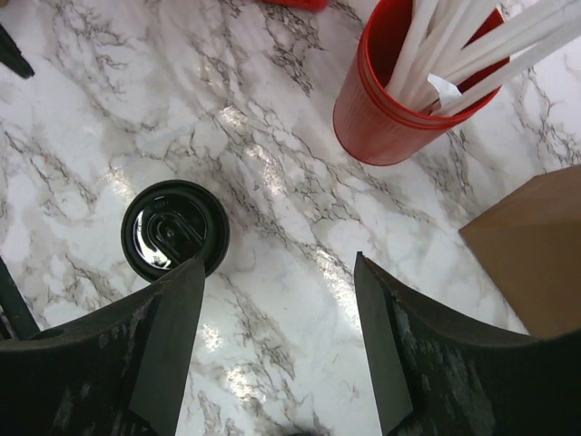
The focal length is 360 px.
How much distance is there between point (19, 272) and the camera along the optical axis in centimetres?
37.8

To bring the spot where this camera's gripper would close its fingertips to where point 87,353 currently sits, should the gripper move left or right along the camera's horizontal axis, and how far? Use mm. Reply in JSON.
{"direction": "left", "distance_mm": 32}

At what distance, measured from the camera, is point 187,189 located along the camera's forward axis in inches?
11.37

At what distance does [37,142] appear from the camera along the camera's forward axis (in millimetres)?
387

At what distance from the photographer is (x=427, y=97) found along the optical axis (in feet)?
0.941

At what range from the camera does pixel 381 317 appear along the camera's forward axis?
106 millimetres

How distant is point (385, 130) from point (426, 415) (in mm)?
248

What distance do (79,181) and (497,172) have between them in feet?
1.522

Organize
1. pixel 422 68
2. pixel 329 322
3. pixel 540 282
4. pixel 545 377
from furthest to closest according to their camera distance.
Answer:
pixel 329 322
pixel 540 282
pixel 422 68
pixel 545 377

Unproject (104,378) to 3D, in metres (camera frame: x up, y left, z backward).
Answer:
(-0.032, 0.038, -0.072)

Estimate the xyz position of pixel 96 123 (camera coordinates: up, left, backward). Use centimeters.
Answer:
(10.6, 21.7, -39.0)

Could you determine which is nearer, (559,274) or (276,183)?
(559,274)

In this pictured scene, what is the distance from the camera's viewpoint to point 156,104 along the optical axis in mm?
393

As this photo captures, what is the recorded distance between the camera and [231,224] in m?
0.387

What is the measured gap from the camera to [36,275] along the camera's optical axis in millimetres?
378

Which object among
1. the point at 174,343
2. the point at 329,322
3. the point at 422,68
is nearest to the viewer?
the point at 174,343

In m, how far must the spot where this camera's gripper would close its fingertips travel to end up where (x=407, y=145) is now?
0.212

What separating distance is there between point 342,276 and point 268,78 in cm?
23.5

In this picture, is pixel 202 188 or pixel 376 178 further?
pixel 376 178

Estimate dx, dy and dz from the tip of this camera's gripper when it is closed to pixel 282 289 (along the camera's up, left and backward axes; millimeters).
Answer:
(-55, 5, -235)

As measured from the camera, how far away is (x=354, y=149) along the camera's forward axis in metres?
0.373

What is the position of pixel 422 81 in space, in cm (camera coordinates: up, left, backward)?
(11.2, -10.5, -28.6)

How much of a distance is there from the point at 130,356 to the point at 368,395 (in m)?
0.355

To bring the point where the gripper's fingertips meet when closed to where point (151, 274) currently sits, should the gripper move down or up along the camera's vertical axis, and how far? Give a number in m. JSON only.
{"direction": "down", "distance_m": 0.024}

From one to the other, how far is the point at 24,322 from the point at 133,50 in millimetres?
319

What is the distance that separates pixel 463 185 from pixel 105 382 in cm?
40.4

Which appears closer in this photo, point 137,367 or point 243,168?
point 137,367
